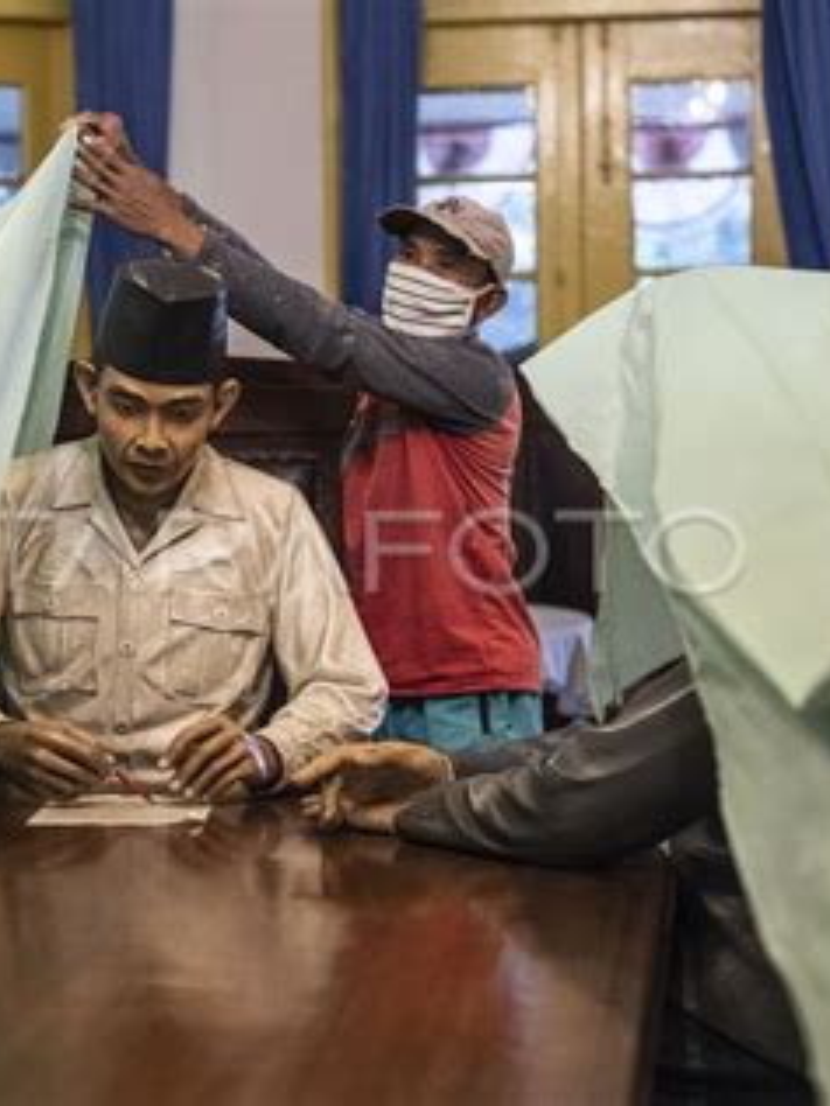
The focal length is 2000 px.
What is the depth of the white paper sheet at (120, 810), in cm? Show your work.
Edge pixels: (33, 812), (212, 810)
Real span ≈ 20.5 cm
Apparent span = √((212 − 33)² + (812 − 810)²) = 179 px
Distance from the camera = focal length × real span / apparent span = 2000 × 20.5 / 179 = 229.1 cm
